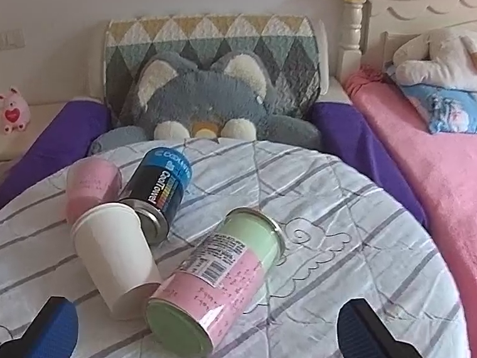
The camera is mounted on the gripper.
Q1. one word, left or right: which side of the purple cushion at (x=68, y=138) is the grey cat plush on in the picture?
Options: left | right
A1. right

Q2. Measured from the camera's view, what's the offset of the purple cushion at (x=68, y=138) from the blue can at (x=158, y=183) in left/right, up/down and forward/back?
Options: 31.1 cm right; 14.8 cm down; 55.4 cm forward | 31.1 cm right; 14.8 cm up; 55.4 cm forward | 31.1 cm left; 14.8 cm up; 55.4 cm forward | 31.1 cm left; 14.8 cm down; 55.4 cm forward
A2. 31.1 cm left; 14.8 cm up; 55.4 cm forward

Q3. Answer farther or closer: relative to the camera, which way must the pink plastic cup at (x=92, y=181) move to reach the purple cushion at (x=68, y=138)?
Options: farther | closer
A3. farther

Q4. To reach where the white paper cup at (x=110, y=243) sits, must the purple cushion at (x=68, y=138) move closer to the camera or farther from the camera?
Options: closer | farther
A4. closer

